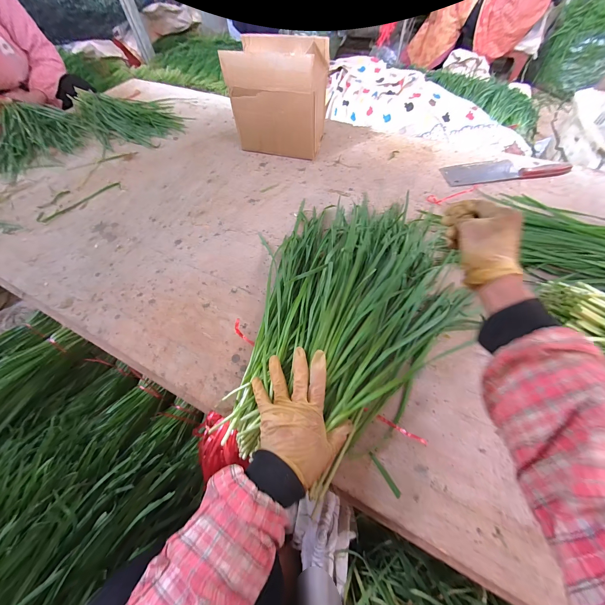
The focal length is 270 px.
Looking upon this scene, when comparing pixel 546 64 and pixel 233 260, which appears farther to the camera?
pixel 546 64

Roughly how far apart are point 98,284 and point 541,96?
8.337 ft

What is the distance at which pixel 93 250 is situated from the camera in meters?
0.598

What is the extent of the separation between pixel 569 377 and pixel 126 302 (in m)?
0.638

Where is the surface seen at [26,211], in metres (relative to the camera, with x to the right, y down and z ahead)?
(-0.705, -0.232, 0.681)

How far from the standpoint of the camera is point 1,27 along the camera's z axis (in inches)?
36.96

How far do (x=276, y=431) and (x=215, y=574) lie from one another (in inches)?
5.33

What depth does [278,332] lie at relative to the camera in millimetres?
430

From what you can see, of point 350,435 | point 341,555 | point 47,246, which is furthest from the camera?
point 47,246

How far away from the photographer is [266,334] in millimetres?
435

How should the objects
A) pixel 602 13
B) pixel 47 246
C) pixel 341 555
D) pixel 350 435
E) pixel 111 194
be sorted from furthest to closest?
pixel 602 13, pixel 111 194, pixel 47 246, pixel 341 555, pixel 350 435

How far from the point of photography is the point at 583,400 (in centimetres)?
21.8

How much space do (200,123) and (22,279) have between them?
692 mm

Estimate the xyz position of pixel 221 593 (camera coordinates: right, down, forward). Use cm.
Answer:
(-7.1, 25.5, 23.4)

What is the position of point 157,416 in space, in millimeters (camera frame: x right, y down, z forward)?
(-335, 262, 615)

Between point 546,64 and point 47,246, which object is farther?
point 546,64

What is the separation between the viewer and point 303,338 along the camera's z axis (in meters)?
0.411

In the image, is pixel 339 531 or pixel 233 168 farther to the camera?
pixel 233 168

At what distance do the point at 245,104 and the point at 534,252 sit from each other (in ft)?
2.395

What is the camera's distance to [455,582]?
1.305 feet

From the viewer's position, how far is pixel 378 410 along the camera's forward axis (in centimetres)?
38.8

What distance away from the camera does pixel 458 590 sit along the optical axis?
39.3 centimetres

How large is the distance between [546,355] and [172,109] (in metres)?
1.243
